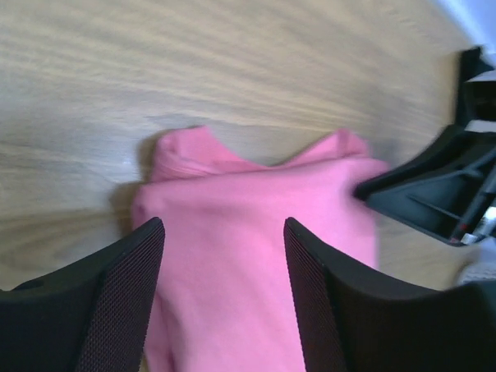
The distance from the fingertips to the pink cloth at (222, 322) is 8.6 centimeters.
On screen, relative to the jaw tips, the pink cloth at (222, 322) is lower.
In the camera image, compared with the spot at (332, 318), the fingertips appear higher.
